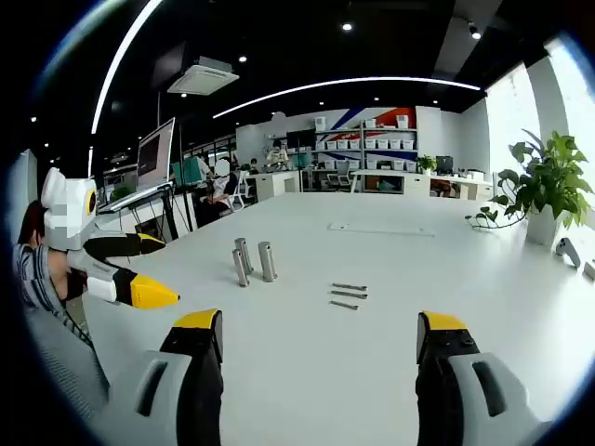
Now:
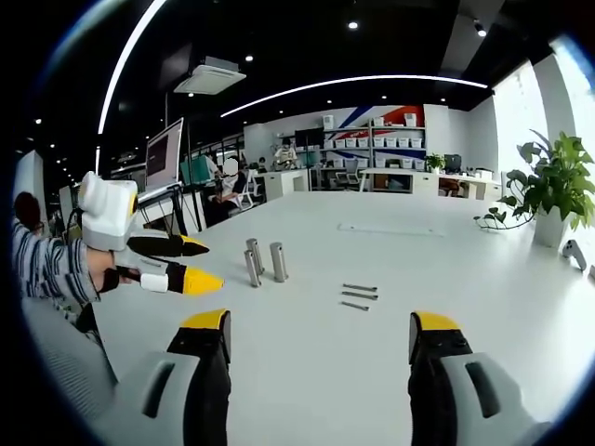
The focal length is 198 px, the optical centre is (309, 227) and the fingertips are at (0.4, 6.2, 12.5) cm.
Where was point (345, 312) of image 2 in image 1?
[336, 312]
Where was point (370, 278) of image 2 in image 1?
[360, 277]
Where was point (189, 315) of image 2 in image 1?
[181, 315]
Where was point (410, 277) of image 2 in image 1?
[401, 276]
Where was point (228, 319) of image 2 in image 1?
[219, 318]
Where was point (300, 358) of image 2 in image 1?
[290, 358]
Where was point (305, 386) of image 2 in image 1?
[296, 387]
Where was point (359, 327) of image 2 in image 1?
[350, 326]
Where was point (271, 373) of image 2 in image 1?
[263, 374]
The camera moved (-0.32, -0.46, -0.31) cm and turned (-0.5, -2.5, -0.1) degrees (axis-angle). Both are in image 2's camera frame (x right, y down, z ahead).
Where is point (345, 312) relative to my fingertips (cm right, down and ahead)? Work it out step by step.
Match in image 1: (336, 312)
Lens distortion: small
Corrected for the turn = (336, 312) rotated by (0.5, 2.5, 0.1) degrees = (345, 311)
Disparity in y = 311 - 312 = -1 px, too small to triangulate
Estimated depth ≈ 23.9 cm
Right of the camera ≈ 4.7 cm
Down from the camera ≈ 11.1 cm
From the fingertips = (right, down, depth) - fingertips = (4.7, 11.1, 23.9) - (0.4, 6.2, 12.5) = (4.3, 4.9, 11.4) cm
Would closing now pinch that exact spot? no
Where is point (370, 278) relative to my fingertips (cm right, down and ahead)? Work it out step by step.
Match in image 1: (360, 277)
Lens distortion: small
Corrected for the turn = (360, 277) rotated by (0.5, 2.5, 0.1) degrees = (369, 276)
Disparity in y = 276 - 278 = -2 px, too small to triangulate
Estimated depth ≈ 30.7 cm
Right of the camera ≈ 10.0 cm
Down from the camera ≈ 8.3 cm
From the fingertips = (right, down, depth) - fingertips = (10.0, 8.3, 30.7) - (0.4, 6.2, 12.5) = (9.6, 2.1, 18.2) cm
Would closing now pinch that exact spot? no
